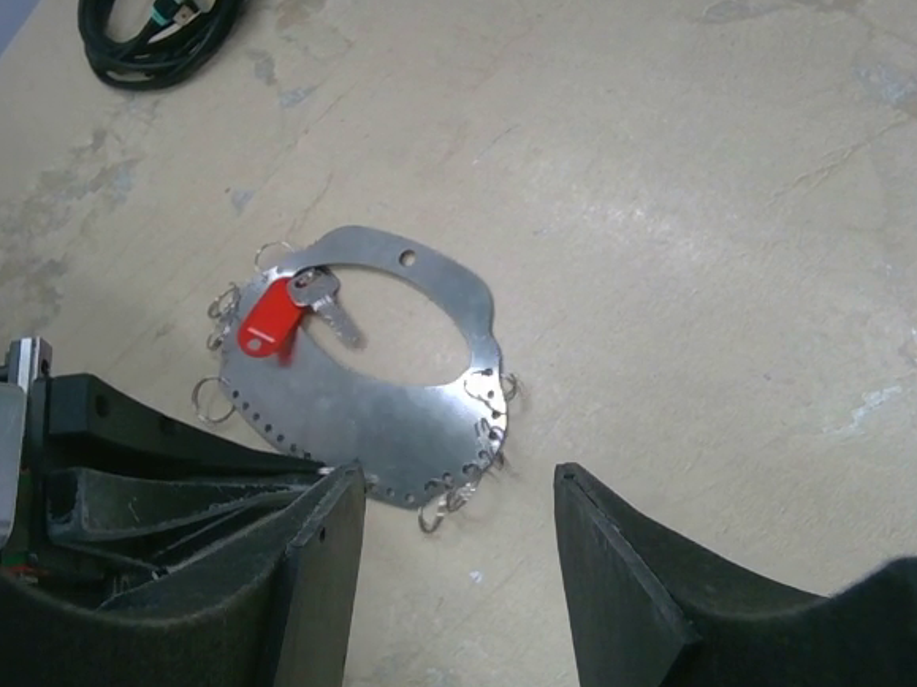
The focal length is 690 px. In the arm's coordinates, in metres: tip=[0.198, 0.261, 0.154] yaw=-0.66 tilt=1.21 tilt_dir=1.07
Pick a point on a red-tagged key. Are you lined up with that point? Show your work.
Red-tagged key: pixel (271, 322)
Going straight down, the gripper lands at: (603, 571)
Error right in the image ≈ -0.149 m
Error up in the image ≈ 0.124 m
Image right, in the arm's axes = (cos(yaw), sin(yaw)) = (cos(-0.66), sin(-0.66)) = (0.790, -0.613)
Image up, in the arm's axes = (-sin(yaw), cos(yaw)) = (0.613, 0.790)
Move = error right × image right + error up × image up = -0.149 × (0.790, -0.613) + 0.124 × (0.613, 0.790) = (-0.042, 0.189) m
Target = tip + move = (0.198, 0.261) + (-0.042, 0.189) = (0.156, 0.450) m
Distance to move = √((-0.042)² + 0.189²) = 0.194 m
Lined up (within 0.02 m)? 0.194 ≥ 0.02, so no
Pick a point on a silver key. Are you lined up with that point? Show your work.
Silver key: pixel (314, 288)
Going straight down, the gripper lands at: (603, 571)
Error right in the image ≈ -0.132 m
Error up in the image ≈ 0.143 m
Image right, in the arm's axes = (cos(yaw), sin(yaw)) = (cos(-0.66), sin(-0.66)) = (0.790, -0.613)
Image up, in the arm's axes = (-sin(yaw), cos(yaw)) = (0.613, 0.790)
Move = error right × image right + error up × image up = -0.132 × (0.790, -0.613) + 0.143 × (0.613, 0.790) = (-0.017, 0.194) m
Target = tip + move = (0.198, 0.261) + (-0.017, 0.194) = (0.181, 0.455) m
Distance to move = √((-0.017)² + 0.194²) = 0.195 m
Lined up (within 0.02 m)? 0.195 ≥ 0.02, so no
